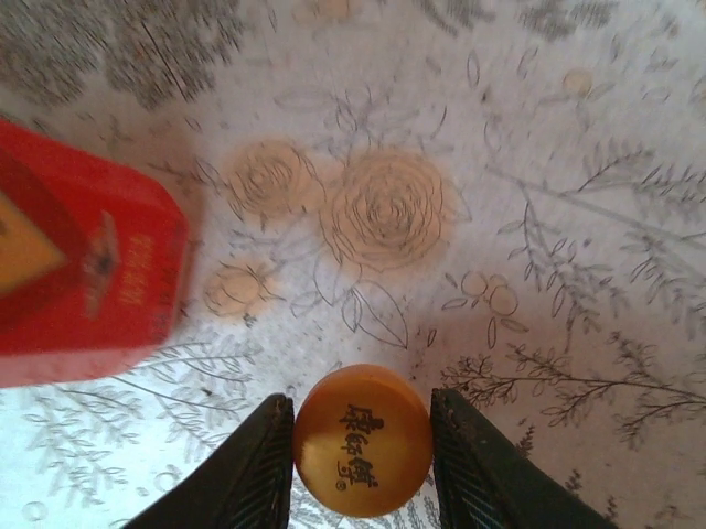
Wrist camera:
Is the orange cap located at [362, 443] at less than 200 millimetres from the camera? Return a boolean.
True
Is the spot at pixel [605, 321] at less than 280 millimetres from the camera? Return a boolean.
True
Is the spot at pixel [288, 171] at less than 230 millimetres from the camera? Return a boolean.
True
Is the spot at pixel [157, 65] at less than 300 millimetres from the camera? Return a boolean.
True
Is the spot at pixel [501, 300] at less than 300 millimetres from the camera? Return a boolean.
True
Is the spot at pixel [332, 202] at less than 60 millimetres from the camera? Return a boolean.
False
